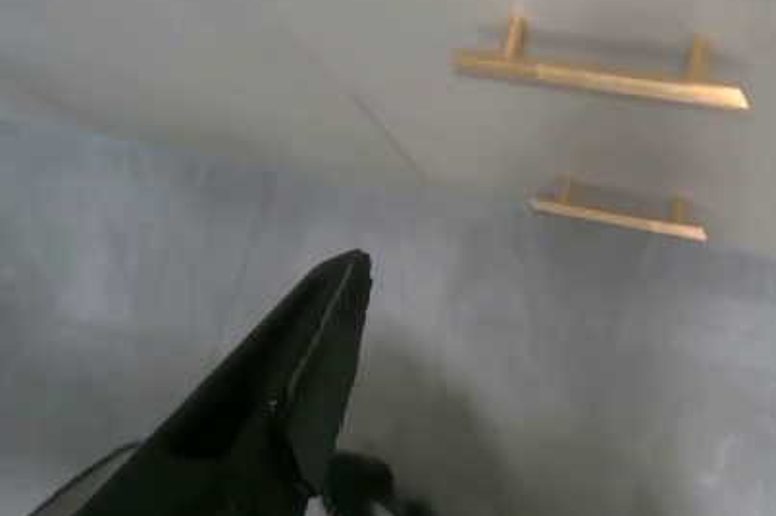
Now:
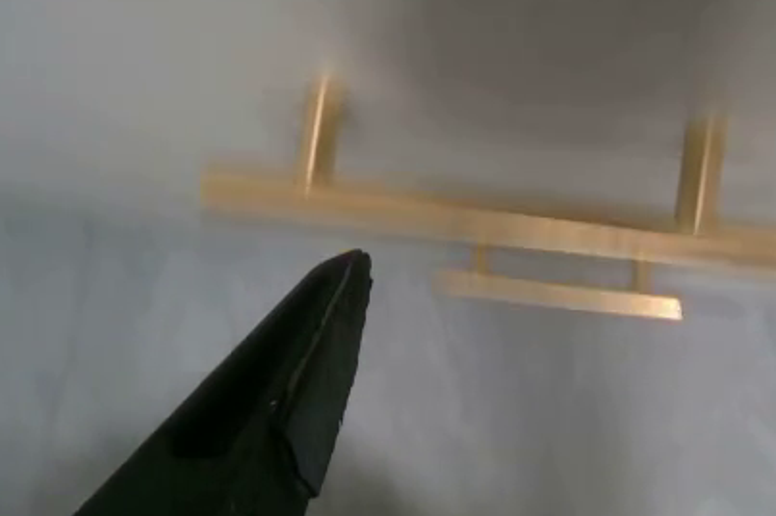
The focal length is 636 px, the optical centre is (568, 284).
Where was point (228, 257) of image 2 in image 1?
[366, 216]
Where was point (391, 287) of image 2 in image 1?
[488, 247]
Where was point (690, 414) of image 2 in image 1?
[717, 364]
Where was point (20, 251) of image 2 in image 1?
[214, 202]
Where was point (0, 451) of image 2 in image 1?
[178, 350]
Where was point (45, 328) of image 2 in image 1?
[223, 260]
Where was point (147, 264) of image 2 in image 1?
[305, 218]
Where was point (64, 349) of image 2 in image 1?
[234, 277]
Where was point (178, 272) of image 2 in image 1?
[327, 225]
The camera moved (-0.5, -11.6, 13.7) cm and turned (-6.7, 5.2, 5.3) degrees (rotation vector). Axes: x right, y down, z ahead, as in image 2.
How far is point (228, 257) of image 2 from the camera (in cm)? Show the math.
Same point in image 1: (366, 216)
Lens distortion: small
Corrected for the turn = (366, 216) rotated by (6.7, -5.2, -5.3) degrees = (287, 159)
Disparity in y = 159 - 257 = -98 px
Pixels from centre = 159 - 284 = -125 px
Depth = (focal length × move down - pixels from centre × move ahead) / disparity = (636 × (-11.6) - (-125) × 13.7) / (-98) = (-7377.6 - (-1712.5)) / (-98) = -5665.1 / (-98) = 57.8 cm
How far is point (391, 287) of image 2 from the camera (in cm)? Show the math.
Same point in image 1: (488, 247)
Lens distortion: small
Corrected for the turn = (488, 247) rotated by (6.7, -5.2, -5.3) degrees = (420, 181)
Disparity in y = 181 - 287 = -106 px
Pixels from centre = 181 - 284 = -103 px
Depth = (focal length × move down - pixels from centre × move ahead) / disparity = (636 × (-11.6) - (-103) × 13.7) / (-106) = (-7377.6 - (-1411.1)) / (-106) = -5966.5 / (-106) = 56.3 cm
